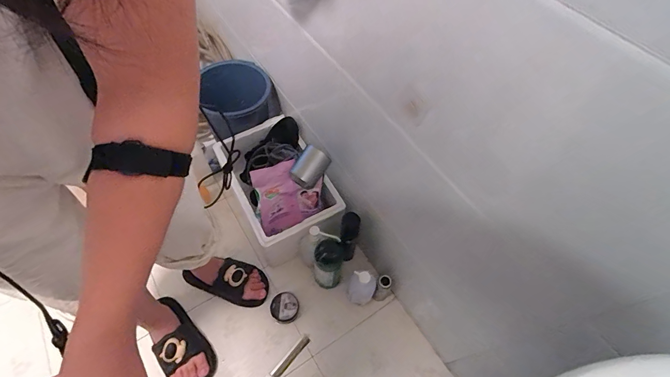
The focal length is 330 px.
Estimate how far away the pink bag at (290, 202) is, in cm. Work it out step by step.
Endpoints: (256, 205), (322, 186)
Real size ≈ 18.9 cm
Size in pixels = √((322 − 256)² + (205 − 186)²) = 69 px
Distance = focal length × real size / size in pixels = 330 × 18.9 / 69 = 90.4 cm
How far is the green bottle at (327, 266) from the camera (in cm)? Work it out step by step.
Endpoints: (329, 238), (328, 289)
Real size ≈ 14.4 cm
Size in pixels = √((329 − 328)² + (289 − 238)²) = 51 px
Distance = focal length × real size / size in pixels = 330 × 14.4 / 51 = 93.2 cm
